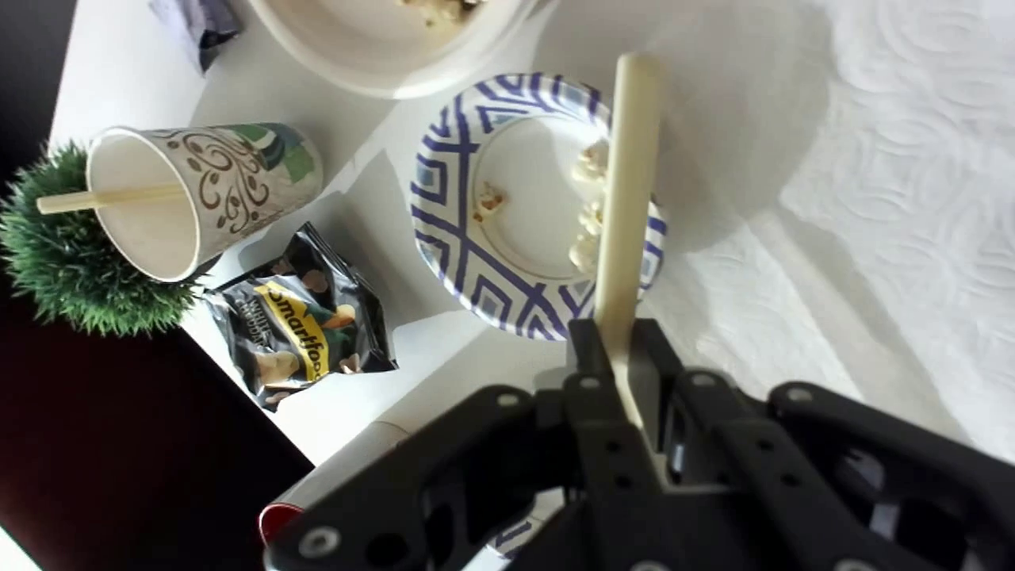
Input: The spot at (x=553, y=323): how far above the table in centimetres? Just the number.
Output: 4
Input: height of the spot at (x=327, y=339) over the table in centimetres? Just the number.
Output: 2
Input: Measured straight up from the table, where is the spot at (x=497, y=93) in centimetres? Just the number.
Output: 4
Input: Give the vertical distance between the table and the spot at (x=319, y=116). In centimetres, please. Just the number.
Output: 0
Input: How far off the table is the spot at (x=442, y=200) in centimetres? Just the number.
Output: 2
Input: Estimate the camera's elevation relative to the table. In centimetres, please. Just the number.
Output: 31
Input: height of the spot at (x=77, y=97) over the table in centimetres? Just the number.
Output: 0
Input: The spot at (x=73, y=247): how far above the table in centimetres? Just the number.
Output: 10
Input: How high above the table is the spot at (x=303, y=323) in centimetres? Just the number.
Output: 2
